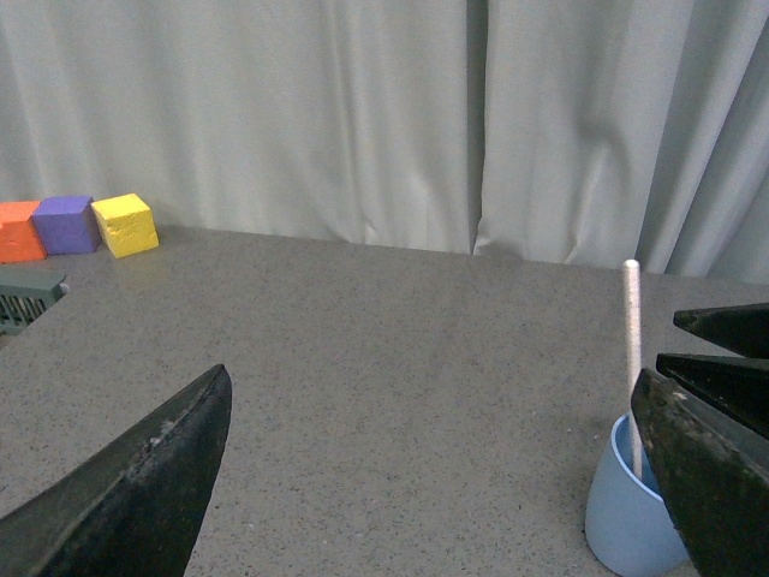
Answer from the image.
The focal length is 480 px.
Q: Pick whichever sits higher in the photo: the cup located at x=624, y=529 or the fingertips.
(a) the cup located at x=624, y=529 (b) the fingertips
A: (b)
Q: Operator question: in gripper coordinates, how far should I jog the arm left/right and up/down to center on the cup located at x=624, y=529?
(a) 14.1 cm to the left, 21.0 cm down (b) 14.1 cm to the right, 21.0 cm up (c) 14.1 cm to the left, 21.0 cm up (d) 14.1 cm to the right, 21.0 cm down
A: (d)
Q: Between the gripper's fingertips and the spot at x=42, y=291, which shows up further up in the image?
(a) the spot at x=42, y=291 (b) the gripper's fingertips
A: (a)
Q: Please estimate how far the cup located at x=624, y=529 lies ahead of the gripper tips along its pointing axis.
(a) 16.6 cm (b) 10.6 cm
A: (b)
